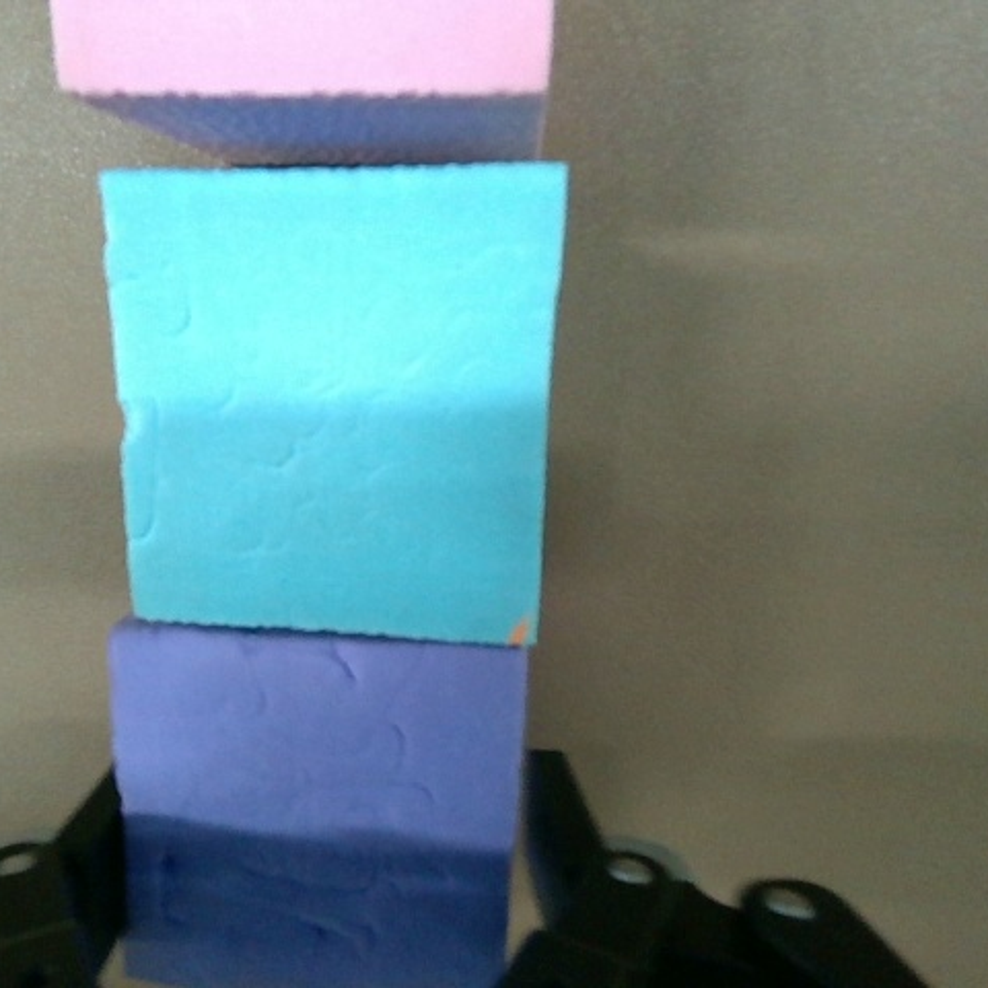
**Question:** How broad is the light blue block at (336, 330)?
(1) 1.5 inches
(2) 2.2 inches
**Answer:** (2) 2.2 inches

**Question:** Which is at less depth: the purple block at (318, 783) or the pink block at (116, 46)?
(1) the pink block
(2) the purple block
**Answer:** (1) the pink block

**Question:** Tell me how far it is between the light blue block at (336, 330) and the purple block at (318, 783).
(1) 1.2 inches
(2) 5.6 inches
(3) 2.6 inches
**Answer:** (3) 2.6 inches

